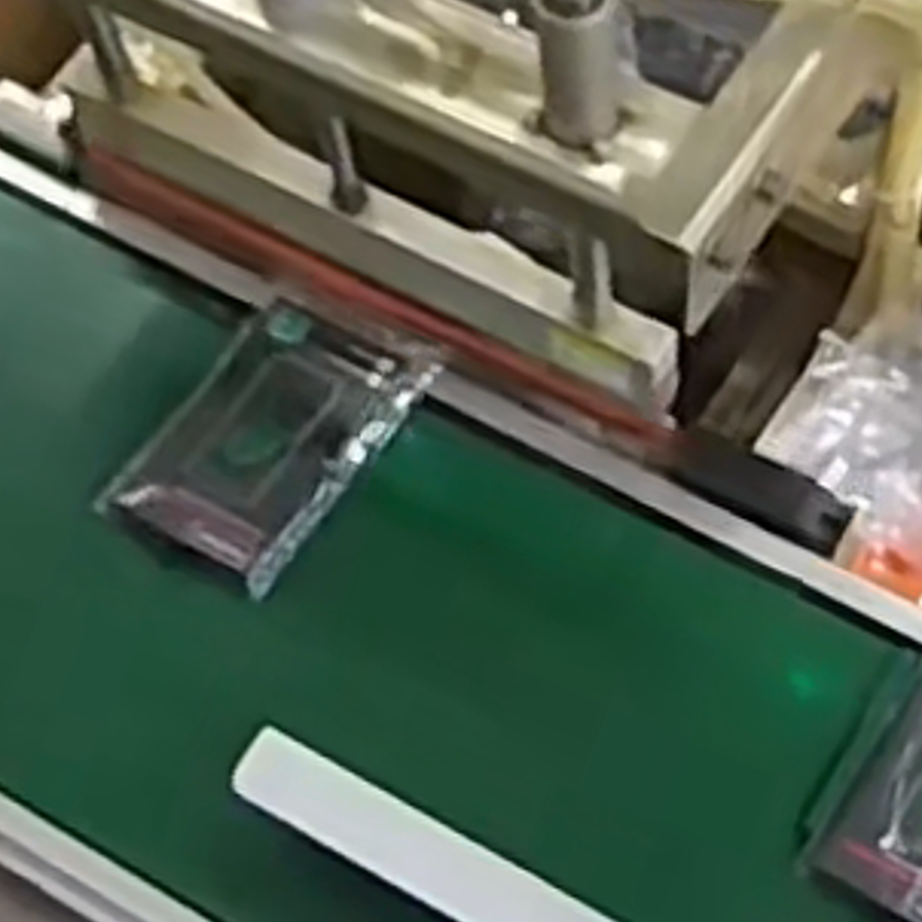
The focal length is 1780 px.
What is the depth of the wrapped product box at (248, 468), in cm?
85.5
